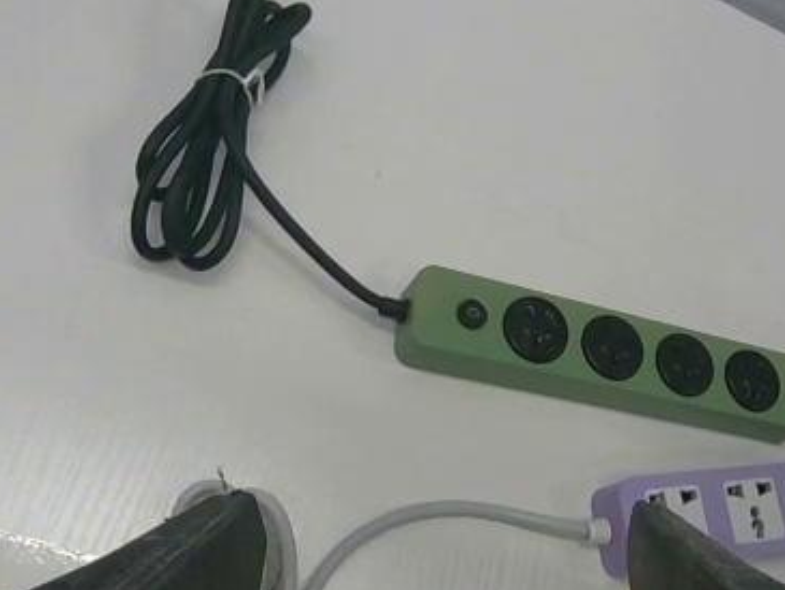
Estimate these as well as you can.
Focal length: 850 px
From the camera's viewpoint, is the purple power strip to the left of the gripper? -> No.
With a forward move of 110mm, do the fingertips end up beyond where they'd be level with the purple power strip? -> No.
